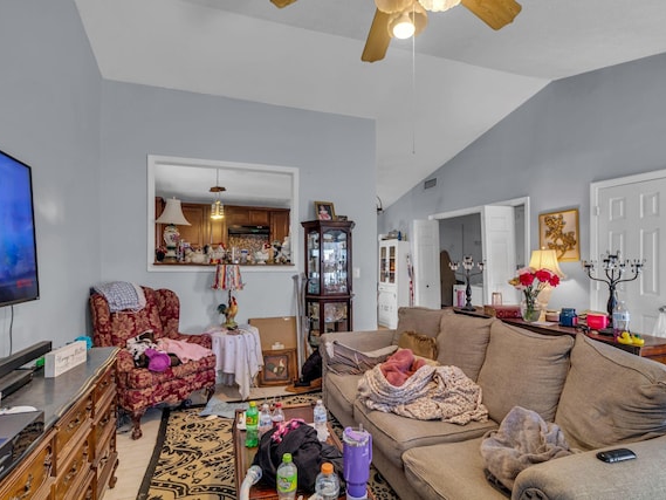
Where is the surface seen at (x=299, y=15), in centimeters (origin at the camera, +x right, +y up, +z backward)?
(-28, 191, -296)

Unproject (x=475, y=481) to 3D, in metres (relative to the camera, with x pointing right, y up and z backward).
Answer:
(0.55, -0.89, -1.41)

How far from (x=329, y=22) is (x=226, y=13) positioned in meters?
0.85

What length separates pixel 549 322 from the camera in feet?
8.83

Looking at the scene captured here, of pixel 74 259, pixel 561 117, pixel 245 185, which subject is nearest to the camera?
pixel 74 259

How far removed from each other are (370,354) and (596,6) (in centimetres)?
298

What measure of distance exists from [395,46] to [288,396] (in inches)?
138

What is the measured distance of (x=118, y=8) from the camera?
9.30ft

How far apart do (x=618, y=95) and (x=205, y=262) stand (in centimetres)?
457

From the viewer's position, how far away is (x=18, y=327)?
5.90 feet

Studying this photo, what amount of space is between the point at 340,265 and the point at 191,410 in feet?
6.83

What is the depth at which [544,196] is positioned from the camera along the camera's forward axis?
450 centimetres

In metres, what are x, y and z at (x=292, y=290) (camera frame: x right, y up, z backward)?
(-0.47, -0.47, -4.14)

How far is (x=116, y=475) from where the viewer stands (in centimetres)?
218

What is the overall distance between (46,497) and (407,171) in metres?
5.98

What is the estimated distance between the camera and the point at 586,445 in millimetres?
1479

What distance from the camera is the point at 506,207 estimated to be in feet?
16.5

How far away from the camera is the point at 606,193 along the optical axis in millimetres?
3856

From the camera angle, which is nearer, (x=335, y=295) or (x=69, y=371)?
(x=69, y=371)

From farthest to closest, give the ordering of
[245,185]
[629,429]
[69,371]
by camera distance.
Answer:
[245,185] > [69,371] > [629,429]

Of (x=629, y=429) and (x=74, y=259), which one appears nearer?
(x=629, y=429)

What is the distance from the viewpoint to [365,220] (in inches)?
178

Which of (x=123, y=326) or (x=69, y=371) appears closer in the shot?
(x=69, y=371)
